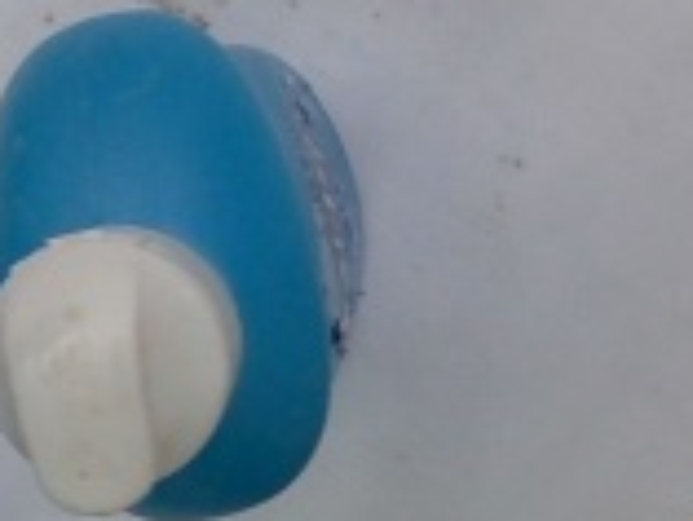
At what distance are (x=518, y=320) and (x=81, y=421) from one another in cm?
21.3

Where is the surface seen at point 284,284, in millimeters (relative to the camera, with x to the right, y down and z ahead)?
(-9, 4, 140)

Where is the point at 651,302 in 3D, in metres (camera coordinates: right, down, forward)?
(0.096, 0.013, 0.304)

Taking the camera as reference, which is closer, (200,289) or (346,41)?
(200,289)

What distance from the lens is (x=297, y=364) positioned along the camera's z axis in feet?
0.469

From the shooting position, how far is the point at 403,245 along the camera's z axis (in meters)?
0.305

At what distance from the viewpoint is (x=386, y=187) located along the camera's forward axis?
30.3 centimetres

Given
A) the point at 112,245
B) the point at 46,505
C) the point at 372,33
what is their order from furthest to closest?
the point at 46,505
the point at 372,33
the point at 112,245

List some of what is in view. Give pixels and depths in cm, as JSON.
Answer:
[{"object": "cap", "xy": [112, 373], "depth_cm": 11.1}]

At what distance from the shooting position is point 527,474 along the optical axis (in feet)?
1.029

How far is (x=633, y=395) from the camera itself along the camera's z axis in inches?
12.14

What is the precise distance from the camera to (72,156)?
13.5 cm

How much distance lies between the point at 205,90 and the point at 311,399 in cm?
5.0

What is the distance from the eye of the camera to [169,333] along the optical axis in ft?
0.383

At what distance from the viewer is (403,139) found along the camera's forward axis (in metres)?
0.301

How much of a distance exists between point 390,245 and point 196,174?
17.4cm

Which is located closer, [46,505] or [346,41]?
[346,41]

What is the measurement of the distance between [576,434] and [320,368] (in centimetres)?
18.5
